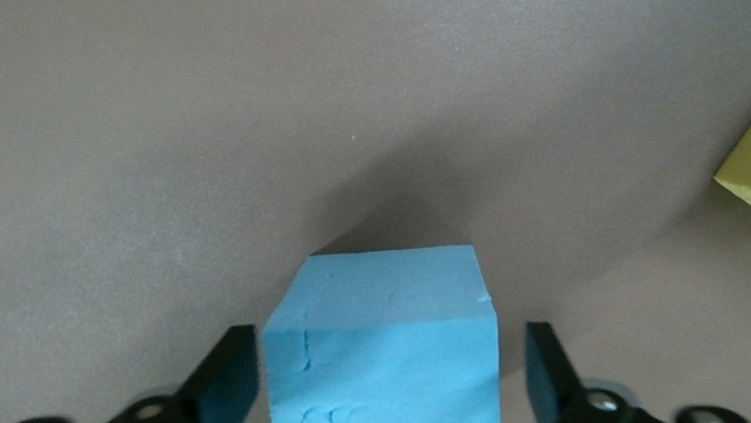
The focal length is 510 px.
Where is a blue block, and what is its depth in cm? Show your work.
Pixel: (382, 339)
Opposite edges: (267, 363), (497, 354)
Span in the image = √((497 − 267)² + (363 − 354)²) = 230 px
True span ≈ 6.1 cm
Depth = focal length × true span / span in the image = 510 × 6.1 / 230 = 13.5 cm
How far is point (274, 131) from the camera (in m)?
0.181
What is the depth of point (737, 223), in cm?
19.0
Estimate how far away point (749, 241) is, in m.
0.191
